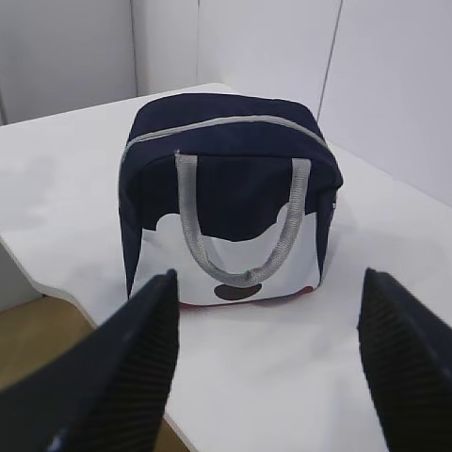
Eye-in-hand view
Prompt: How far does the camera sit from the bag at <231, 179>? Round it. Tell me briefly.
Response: The scene depth at the bag at <231, 179> is 44 cm.

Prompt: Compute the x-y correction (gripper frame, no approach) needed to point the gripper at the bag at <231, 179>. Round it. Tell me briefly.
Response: You'd move 3 cm left and 8 cm down.

